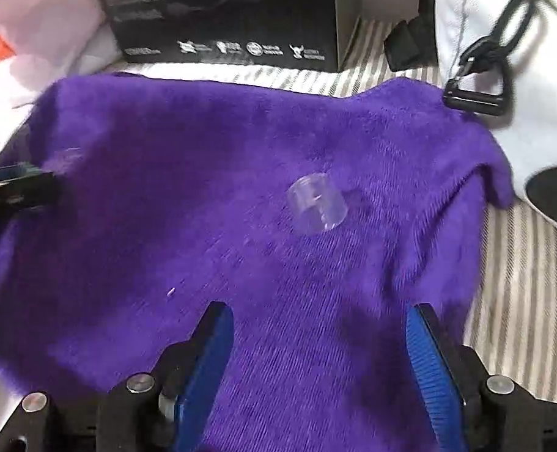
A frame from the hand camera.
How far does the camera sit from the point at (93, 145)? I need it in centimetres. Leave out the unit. 26.3
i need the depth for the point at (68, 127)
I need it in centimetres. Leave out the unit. 27.2
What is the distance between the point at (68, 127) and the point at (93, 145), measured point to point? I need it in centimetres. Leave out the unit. 3.8
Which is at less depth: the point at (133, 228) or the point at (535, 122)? point at (535, 122)
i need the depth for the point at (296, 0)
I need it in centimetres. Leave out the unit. 22.1
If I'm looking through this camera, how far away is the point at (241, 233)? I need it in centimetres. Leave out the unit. 20.3
